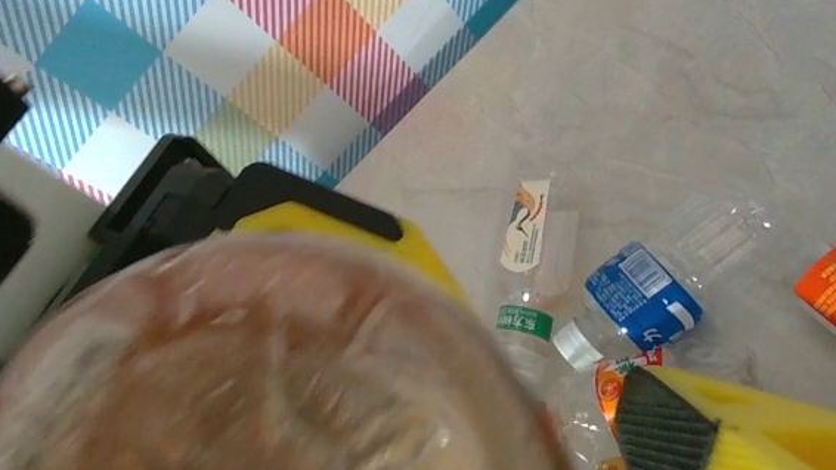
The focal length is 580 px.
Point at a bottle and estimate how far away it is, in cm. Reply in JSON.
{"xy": [647, 296], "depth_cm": 36.5}
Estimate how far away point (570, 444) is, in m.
0.402
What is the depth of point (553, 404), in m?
0.423
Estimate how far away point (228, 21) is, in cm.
61.9
